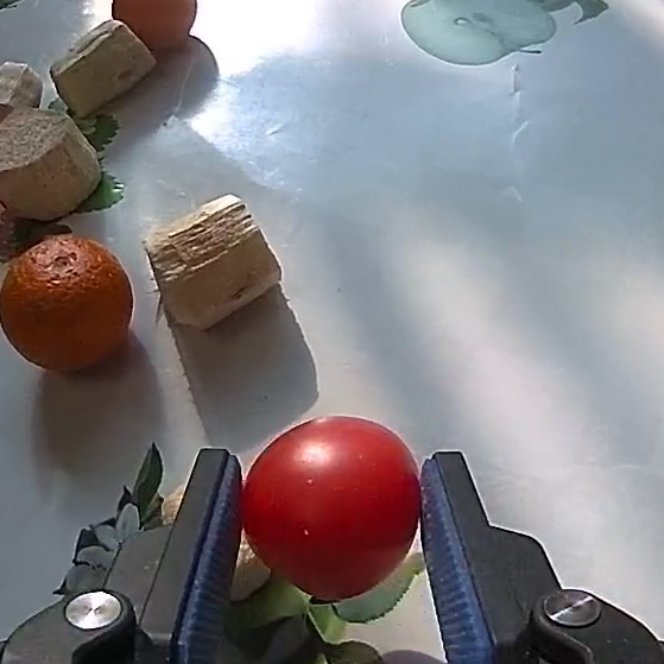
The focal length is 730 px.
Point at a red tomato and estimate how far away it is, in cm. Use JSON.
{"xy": [329, 503], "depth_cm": 11.3}
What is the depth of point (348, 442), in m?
0.120
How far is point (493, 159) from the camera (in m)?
0.220
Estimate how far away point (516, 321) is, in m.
0.184
